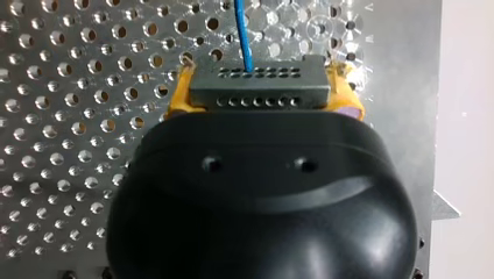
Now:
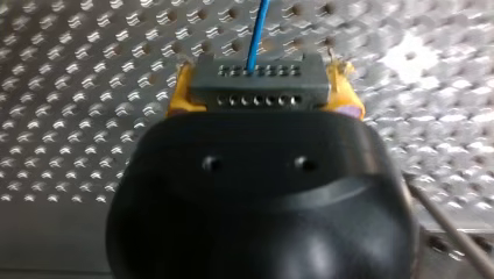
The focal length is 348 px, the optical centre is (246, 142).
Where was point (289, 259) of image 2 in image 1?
moved
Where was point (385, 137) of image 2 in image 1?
hidden
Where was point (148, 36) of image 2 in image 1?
out of view
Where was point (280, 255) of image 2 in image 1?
on the gripper
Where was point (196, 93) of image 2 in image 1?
moved
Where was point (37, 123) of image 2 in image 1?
out of view
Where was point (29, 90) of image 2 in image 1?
out of view
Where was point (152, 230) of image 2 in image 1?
on the gripper
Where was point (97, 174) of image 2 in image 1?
out of view
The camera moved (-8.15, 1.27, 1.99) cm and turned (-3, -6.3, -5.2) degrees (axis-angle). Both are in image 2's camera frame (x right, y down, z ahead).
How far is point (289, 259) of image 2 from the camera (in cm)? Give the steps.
Match in image 1: it moved, so can't triangulate
Depth by eye ≈ 6.5 cm
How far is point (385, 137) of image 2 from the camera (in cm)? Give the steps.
Match in image 1: hidden, so can't triangulate
Depth by eye ≈ 23.8 cm
